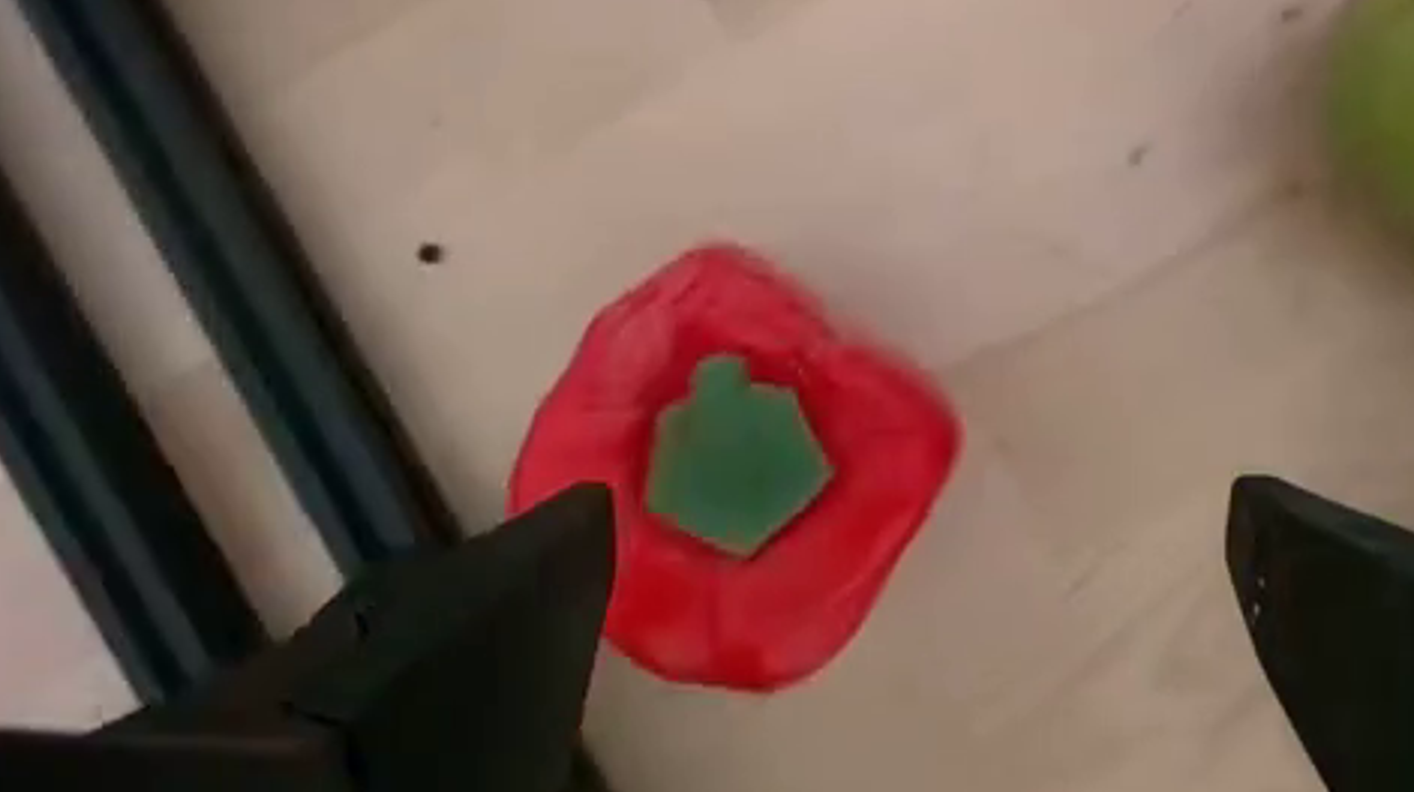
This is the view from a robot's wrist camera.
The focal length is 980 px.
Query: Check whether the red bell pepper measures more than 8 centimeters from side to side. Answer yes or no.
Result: No.
